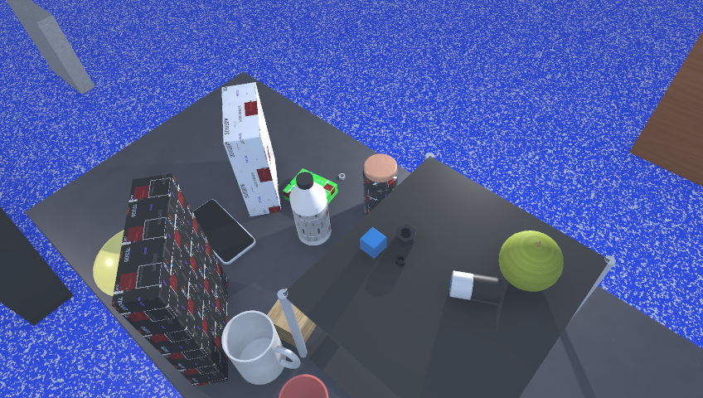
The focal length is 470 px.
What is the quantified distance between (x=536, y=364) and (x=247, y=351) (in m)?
0.47

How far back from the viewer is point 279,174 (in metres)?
1.05

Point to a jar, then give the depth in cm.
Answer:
[378, 179], 85.2 cm

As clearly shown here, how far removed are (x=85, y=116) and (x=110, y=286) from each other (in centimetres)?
191.3

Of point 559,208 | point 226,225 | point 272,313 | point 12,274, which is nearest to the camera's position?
point 272,313

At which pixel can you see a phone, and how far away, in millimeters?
(223, 232), 947 millimeters

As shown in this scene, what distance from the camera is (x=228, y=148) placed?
0.82 meters

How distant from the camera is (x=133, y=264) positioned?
22.11 inches

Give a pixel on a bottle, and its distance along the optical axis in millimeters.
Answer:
(310,210), 838 millimeters

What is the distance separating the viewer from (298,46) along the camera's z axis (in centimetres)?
272.5

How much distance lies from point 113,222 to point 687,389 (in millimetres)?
1078

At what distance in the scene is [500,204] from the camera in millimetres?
697

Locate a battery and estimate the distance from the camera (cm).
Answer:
(476,287), 58.2 cm

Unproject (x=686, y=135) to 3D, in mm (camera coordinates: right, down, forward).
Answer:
(1344, -254, 1895)

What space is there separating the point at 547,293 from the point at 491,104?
6.213 ft

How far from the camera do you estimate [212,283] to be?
0.77 meters

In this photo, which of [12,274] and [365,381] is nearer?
[365,381]

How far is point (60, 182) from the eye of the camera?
216.2 cm

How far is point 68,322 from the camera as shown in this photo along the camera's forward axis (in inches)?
68.31

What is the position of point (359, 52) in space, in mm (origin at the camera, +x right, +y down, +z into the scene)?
(44, -825, 2665)

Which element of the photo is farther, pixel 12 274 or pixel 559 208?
pixel 559 208
